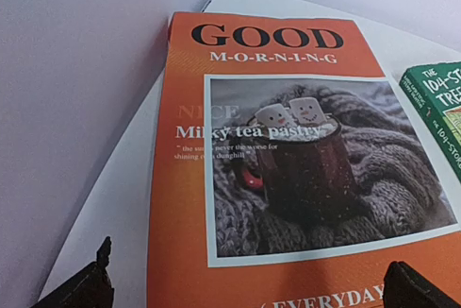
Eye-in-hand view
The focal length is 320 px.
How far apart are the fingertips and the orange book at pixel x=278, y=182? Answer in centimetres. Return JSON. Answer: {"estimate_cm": 8.2}
